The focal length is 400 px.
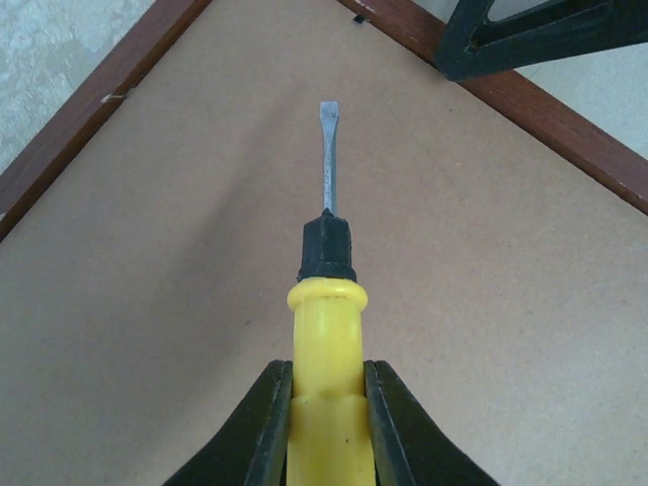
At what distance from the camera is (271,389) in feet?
0.240

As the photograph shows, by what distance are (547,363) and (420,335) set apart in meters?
0.053

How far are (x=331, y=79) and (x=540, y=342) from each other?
0.481ft

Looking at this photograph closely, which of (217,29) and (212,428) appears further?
(217,29)

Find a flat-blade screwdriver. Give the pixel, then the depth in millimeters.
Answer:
(326, 304), 86 millimeters

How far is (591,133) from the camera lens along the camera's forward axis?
16.9cm

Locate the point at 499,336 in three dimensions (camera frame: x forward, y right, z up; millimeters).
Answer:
(164, 72, -38)

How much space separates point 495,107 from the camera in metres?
0.175

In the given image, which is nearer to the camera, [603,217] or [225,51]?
[603,217]

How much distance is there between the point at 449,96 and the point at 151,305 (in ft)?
0.532

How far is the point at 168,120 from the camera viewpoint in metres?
0.184

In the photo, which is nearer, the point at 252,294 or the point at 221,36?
the point at 252,294

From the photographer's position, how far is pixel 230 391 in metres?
0.167

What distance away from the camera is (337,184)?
0.576 feet

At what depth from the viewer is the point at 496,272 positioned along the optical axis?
16.7 cm

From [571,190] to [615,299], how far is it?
0.159 ft

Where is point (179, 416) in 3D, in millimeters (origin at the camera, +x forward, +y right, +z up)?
(167, -62, -73)

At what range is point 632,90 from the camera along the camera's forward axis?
179 mm
